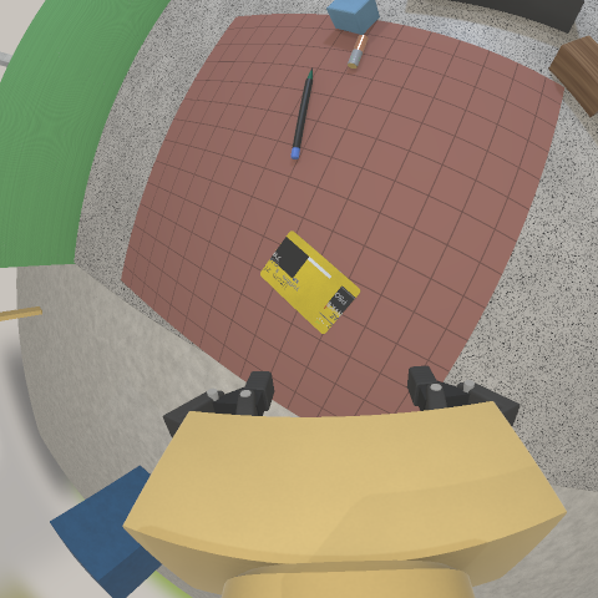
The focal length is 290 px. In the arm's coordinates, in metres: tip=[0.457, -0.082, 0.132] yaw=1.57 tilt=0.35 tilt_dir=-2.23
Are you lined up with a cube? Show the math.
Cube: pixel (353, 15)
Spot straight below the gripper: (378, 328)
Gap right in the image ≈ -0.001 m
Gap up in the image ≈ 0.309 m
Image right, in the arm's axes = (cos(yaw), sin(yaw)) = (cos(1.57), sin(1.57)) = (0.001, 1.000)
Image up, in the arm's axes = (-sin(yaw), cos(yaw)) = (-1.000, 0.001)
Move = gap right × image right + gap up × image up = -0.001 × (0.001, 1.000) + 0.309 × (-1.000, 0.001) = (-0.309, -0.001) m
Target = tip + move = (0.457, -0.082) + (-0.309, -0.001) = (0.148, -0.083) m
Length of the move = √((-0.309)² + (-0.001)²) = 0.309 m
Lined up (within 0.02 m)? 0.309 ≥ 0.02, so no
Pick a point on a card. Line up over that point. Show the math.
Card: pixel (309, 282)
Spot straight below the gripper: (378, 328)
Gap right in the image ≈ -0.061 m
Gap up in the image ≈ 0.042 m
Image right, in the arm's axes = (cos(yaw), sin(yaw)) = (cos(1.57), sin(1.57)) = (0.001, 1.000)
Image up, in the arm's axes = (-sin(yaw), cos(yaw)) = (-1.000, 0.001)
Move = gap right × image right + gap up × image up = -0.061 × (0.001, 1.000) + 0.042 × (-1.000, 0.001) = (-0.042, -0.061) m
Target = tip + move = (0.457, -0.082) + (-0.042, -0.061) = (0.415, -0.143) m
Length of the move = √((-0.042)² + (-0.061)²) = 0.074 m
Lined up before moving (within 0.02 m)? 0.074 ≥ 0.02, so no
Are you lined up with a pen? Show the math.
Pen: pixel (302, 116)
Spot straight below the gripper: (378, 328)
Gap right in the image ≈ -0.063 m
Gap up in the image ≈ 0.203 m
Image right, in the arm's axes = (cos(yaw), sin(yaw)) = (cos(1.57), sin(1.57)) = (0.001, 1.000)
Image up, in the arm's axes = (-sin(yaw), cos(yaw)) = (-1.000, 0.001)
Move = gap right × image right + gap up × image up = -0.063 × (0.001, 1.000) + 0.203 × (-1.000, 0.001) = (-0.203, -0.063) m
Target = tip + move = (0.457, -0.082) + (-0.203, -0.063) = (0.254, -0.145) m
Length of the move = √((-0.203)² + (-0.063)²) = 0.213 m
Lined up (within 0.02 m)? 0.213 ≥ 0.02, so no
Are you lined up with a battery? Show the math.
Battery: pixel (358, 51)
Spot straight below the gripper: (378, 328)
Gap right in the image ≈ -0.003 m
Gap up in the image ≈ 0.273 m
Image right, in the arm's axes = (cos(yaw), sin(yaw)) = (cos(1.57), sin(1.57)) = (0.001, 1.000)
Image up, in the arm's axes = (-sin(yaw), cos(yaw)) = (-1.000, 0.001)
Move = gap right × image right + gap up × image up = -0.003 × (0.001, 1.000) + 0.273 × (-1.000, 0.001) = (-0.273, -0.003) m
Target = tip + move = (0.457, -0.082) + (-0.273, -0.003) = (0.184, -0.085) m
Length of the move = √((-0.273)² + (-0.003)²) = 0.273 m
Lined up (within 0.02 m)? 0.273 ≥ 0.02, so no
